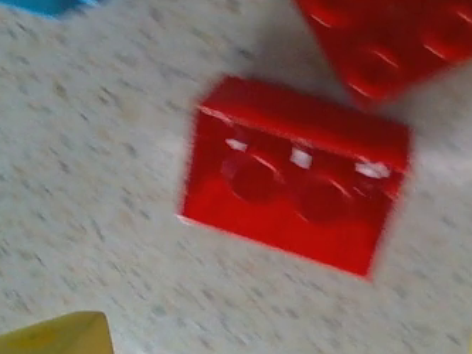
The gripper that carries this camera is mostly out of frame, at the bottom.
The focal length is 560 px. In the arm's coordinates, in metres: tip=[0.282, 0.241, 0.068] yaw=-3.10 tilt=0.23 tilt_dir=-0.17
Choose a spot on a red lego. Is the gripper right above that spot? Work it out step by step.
Red lego: pixel (296, 173)
Where the gripper would land: (324, 224)
Offset right in the picture ~ -0.006 m
Offset up in the picture ~ 0.012 m
Picture right, in the arm's axes = (cos(yaw), sin(yaw)) = (cos(-3.10), sin(-3.10)) = (-0.999, -0.042)
Picture up, in the arm's axes = (-sin(yaw), cos(yaw)) = (0.042, -0.999)
Move = offset right * picture right + offset up * picture up = -0.006 * (-0.999, -0.042) + 0.012 * (0.042, -0.999) = (0.006, -0.012) m
Target = tip + move = (0.282, 0.241) + (0.006, -0.012) = (0.288, 0.229) m
Length of the move = sqrt(0.006**2 + (-0.012)**2) = 0.013 m
Lined up (within 0.02 m)? 0.013 < 0.02, so yes
